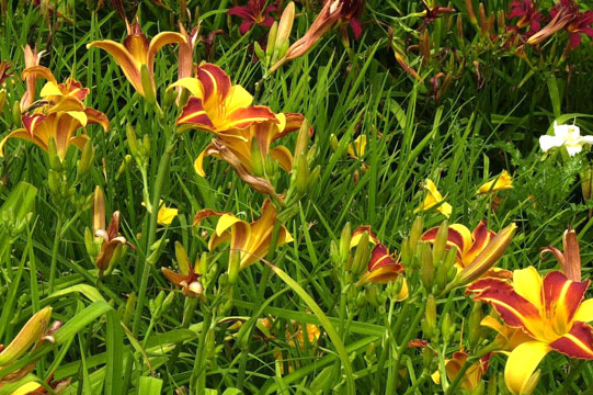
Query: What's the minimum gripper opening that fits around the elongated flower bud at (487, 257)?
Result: Something like 0.02 metres.
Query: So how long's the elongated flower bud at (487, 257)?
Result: About 0.08 metres, I think.
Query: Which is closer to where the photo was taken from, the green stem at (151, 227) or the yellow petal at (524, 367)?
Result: The yellow petal is nearer.
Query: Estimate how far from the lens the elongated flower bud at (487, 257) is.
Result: About 1.44 metres.
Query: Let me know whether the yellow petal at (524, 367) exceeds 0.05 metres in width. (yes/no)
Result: No.
